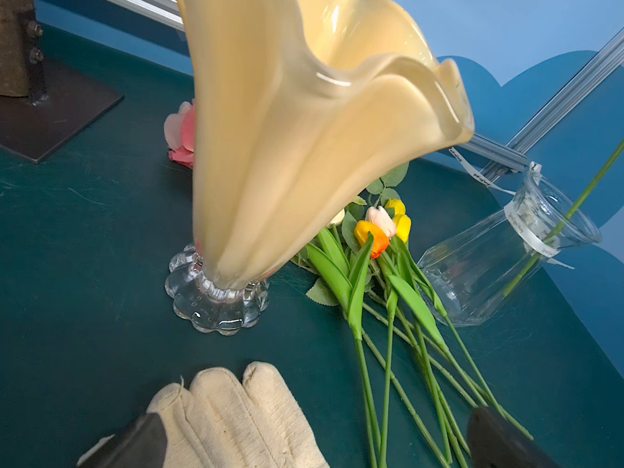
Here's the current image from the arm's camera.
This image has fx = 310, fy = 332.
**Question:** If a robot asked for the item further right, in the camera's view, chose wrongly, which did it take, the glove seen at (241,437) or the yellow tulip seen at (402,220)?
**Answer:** the glove

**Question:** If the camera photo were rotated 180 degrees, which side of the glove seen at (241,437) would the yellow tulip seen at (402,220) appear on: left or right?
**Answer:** left

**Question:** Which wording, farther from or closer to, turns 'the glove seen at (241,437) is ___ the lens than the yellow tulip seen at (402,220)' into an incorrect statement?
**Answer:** farther from

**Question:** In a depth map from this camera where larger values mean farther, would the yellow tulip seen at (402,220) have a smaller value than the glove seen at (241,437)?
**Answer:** no

